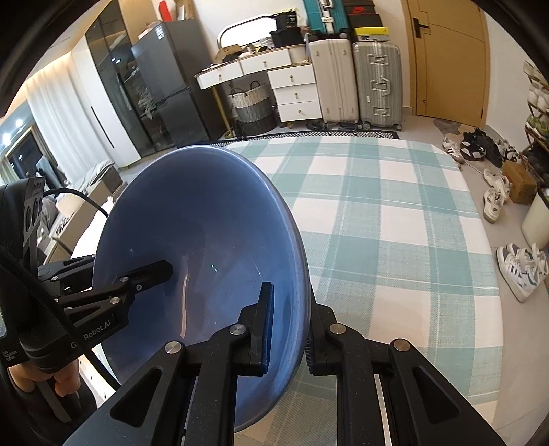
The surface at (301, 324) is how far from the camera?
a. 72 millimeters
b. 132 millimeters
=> a. 72 millimeters
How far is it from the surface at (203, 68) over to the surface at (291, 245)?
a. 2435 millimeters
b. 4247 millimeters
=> a. 2435 millimeters
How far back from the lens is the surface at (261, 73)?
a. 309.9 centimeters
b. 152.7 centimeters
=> b. 152.7 centimeters
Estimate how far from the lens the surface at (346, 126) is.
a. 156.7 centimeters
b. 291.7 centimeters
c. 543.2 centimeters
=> a. 156.7 centimeters
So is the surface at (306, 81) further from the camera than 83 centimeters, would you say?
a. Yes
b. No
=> a. Yes
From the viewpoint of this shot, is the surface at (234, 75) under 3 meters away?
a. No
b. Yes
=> b. Yes
